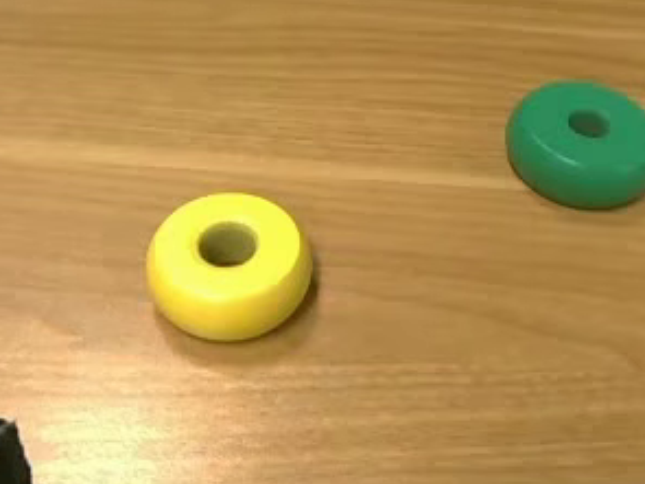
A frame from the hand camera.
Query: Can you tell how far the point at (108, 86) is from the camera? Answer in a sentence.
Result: The point at (108, 86) has a depth from the camera of 0.339 metres.
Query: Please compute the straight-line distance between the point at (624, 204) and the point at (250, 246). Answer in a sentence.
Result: As the crow flies, the point at (624, 204) to the point at (250, 246) is 0.139 metres.
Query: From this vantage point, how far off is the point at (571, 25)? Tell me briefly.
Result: The depth of the point at (571, 25) is 0.387 metres.
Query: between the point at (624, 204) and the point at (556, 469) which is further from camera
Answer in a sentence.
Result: When the point at (624, 204) and the point at (556, 469) are compared by camera distance, the farther is the point at (624, 204).
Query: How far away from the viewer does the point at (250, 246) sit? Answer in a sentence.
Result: Seen from the camera, the point at (250, 246) lies at a depth of 0.265 metres.
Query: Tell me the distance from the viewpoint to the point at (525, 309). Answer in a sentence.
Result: From the lens, the point at (525, 309) is about 0.272 metres away.
